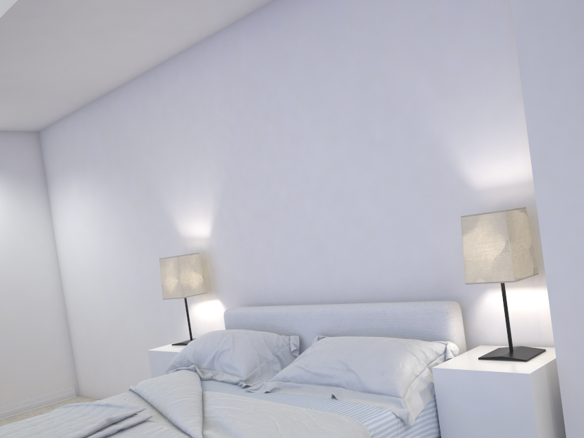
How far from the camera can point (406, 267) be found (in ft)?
9.67

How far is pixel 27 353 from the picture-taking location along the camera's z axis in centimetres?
538

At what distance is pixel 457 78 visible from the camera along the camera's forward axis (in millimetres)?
2695

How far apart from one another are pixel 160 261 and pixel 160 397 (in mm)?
1389

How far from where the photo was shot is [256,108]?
142 inches

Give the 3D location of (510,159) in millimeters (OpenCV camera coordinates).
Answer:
(907, -244, 2547)

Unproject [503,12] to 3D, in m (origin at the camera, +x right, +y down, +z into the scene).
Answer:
(0.86, -0.83, 2.53)

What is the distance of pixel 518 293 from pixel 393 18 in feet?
4.52

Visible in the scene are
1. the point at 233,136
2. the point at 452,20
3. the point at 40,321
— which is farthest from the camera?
the point at 40,321

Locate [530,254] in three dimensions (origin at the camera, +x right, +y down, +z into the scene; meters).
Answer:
(0.94, 0.14, 2.40)

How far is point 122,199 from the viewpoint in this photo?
477 cm

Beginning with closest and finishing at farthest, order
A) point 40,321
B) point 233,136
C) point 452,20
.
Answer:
1. point 452,20
2. point 233,136
3. point 40,321

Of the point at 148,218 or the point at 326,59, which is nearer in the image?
the point at 326,59

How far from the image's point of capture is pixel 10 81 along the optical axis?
13.7 ft

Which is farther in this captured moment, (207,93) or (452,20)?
(207,93)

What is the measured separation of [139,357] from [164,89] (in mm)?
2103

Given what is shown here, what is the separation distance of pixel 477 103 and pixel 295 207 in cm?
119

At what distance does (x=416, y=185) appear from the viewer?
2.88 m

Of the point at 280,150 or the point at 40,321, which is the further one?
the point at 40,321

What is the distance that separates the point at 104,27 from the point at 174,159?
103 centimetres

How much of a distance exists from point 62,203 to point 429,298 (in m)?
3.84

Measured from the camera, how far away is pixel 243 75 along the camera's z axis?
3.66m

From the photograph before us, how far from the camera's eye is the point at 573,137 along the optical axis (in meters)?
2.08
